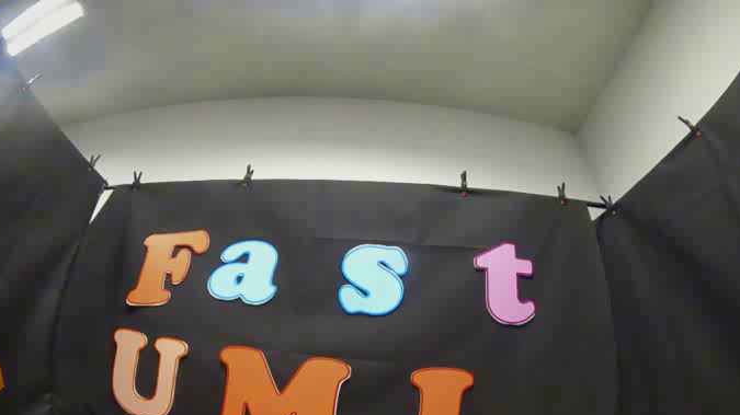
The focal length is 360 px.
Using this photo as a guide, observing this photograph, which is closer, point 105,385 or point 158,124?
point 105,385

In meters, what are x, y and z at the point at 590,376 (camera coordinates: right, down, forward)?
(0.565, 0.428, 0.686)

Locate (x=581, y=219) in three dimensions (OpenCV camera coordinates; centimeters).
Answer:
(64.9, -0.2, 99.2)

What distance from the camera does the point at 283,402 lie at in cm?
66.8

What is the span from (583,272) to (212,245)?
1043 mm

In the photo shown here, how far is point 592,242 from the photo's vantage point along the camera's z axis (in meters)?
0.930

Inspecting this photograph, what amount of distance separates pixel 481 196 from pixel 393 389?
661 mm

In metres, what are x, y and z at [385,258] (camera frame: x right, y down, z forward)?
(0.040, 0.145, 0.904)

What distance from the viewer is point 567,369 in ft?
2.299

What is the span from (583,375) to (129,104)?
3.004m

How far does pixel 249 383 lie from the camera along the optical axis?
0.697 metres

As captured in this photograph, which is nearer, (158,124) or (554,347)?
(554,347)

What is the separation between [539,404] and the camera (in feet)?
2.128

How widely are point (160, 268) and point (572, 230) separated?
120.7 centimetres

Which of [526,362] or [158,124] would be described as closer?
[526,362]

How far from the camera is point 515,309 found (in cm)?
80.2

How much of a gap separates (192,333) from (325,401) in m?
0.396

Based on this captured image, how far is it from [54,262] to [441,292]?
45.99 inches

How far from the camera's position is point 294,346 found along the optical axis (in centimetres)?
75.3

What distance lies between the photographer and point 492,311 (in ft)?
2.625

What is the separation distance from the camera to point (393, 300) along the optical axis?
82.6cm
